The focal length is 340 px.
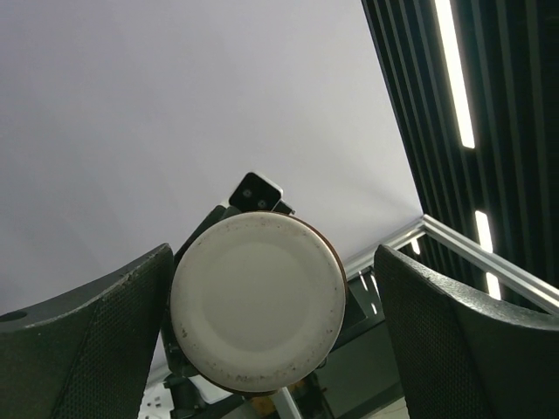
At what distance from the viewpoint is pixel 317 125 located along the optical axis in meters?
0.721

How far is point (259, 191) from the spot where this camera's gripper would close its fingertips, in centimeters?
19.8

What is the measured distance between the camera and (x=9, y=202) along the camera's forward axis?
61.5 cm

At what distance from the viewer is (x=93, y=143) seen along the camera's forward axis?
0.618 m

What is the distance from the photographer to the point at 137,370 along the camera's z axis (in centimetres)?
11.3

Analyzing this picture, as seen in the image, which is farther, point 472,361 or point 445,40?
point 445,40

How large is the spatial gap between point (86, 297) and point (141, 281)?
0.027 metres

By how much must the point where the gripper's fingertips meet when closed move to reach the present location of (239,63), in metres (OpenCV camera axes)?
(-0.072, -0.295, 0.488)

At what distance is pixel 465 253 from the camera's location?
0.769 meters

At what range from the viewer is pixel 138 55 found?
589mm

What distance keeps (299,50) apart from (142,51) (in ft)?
0.934

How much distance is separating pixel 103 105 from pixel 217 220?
0.441 metres

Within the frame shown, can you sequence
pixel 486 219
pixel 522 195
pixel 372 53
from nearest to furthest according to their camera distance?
pixel 372 53 < pixel 522 195 < pixel 486 219

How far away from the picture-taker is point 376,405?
4050mm

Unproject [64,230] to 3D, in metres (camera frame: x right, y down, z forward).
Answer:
(-0.418, 0.036, 0.657)

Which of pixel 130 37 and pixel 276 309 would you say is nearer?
pixel 276 309

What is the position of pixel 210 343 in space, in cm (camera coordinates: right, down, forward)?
(-2.5, 4.7, 12.3)

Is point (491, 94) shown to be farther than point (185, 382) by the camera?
Yes

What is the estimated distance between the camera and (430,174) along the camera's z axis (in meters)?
3.099

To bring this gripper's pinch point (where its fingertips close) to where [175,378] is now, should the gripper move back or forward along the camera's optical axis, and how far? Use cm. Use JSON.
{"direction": "forward", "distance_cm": 41.8}

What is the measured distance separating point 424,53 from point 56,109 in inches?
101.08

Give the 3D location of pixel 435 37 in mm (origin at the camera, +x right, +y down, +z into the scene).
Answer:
(1039, -1164, 2274)

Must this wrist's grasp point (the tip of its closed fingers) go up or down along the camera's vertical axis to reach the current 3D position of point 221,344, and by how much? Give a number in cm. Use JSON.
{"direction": "down", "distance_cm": 3.0}

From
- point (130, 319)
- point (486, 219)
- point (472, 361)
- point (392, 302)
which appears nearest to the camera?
point (472, 361)

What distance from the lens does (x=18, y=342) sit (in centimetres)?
6.1

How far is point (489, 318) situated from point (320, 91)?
68.0 centimetres

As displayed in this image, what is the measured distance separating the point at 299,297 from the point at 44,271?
0.733 metres
